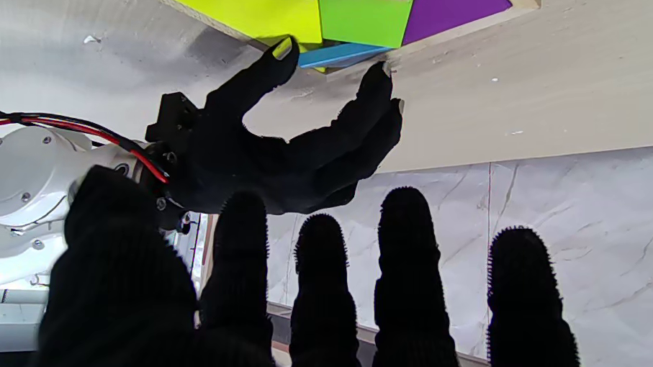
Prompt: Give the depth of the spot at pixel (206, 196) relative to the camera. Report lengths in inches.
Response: 11.0

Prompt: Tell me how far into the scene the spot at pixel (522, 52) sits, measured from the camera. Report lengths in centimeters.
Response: 25.7

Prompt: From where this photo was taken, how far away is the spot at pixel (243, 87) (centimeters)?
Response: 23.9

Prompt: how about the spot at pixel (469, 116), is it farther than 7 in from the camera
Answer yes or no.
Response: Yes.

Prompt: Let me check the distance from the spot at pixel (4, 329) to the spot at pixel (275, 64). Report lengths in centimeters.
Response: 555.1

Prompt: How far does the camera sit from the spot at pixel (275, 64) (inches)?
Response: 9.3

